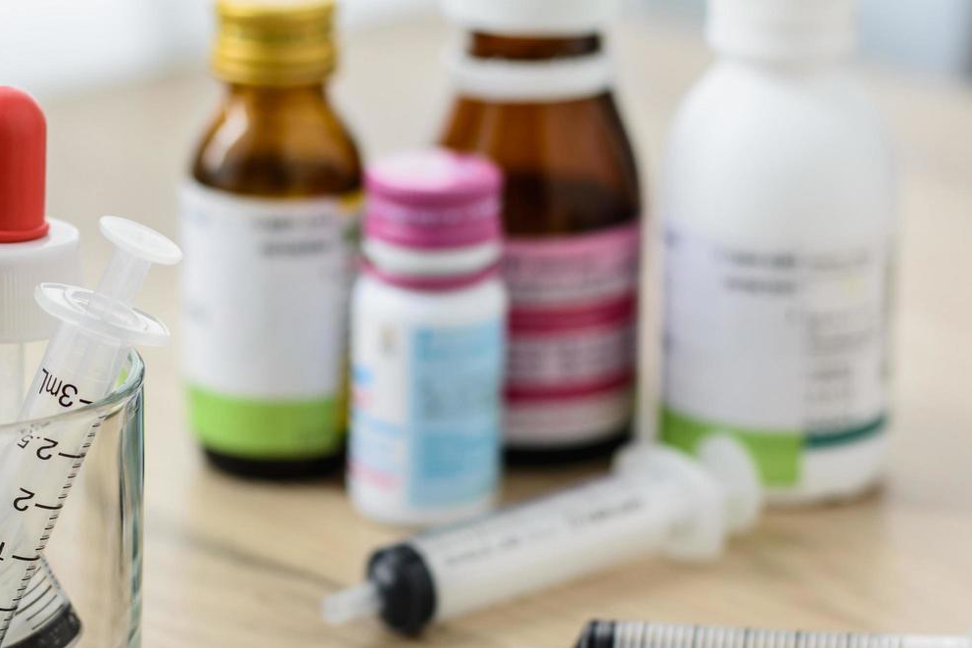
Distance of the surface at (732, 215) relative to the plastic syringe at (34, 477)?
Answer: 6.6 inches.
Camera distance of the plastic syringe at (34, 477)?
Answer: 15.0 inches.
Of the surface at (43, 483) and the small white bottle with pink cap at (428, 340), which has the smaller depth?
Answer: The surface at (43, 483).
